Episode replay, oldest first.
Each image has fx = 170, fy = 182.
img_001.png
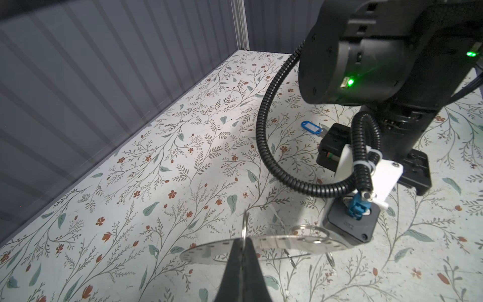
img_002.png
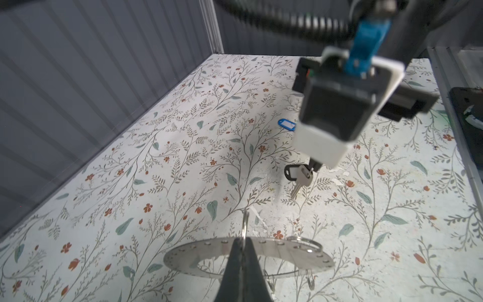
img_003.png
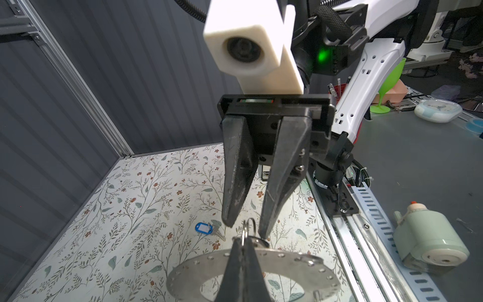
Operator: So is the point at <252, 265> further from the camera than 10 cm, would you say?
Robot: no
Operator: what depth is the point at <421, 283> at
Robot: 28.4 cm
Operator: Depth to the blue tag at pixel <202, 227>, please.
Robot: 42.4 cm
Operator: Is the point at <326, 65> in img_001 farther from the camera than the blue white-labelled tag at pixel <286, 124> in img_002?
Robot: no
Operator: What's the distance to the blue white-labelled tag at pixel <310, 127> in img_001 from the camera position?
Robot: 38.2 cm
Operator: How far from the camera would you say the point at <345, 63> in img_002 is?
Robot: 8.3 cm
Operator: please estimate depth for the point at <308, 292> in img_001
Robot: 21.2 cm
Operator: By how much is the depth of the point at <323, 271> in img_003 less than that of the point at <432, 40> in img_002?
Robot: 36.3 cm
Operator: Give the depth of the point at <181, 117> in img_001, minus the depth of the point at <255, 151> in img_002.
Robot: 13.6 cm
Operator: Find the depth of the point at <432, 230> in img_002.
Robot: 22.1 cm
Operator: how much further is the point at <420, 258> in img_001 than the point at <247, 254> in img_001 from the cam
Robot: 13.6 cm
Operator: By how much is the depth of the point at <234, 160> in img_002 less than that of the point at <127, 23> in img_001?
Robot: 7.0 cm
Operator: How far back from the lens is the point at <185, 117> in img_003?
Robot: 69.0 cm
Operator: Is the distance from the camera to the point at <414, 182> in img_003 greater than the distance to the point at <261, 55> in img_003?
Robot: yes
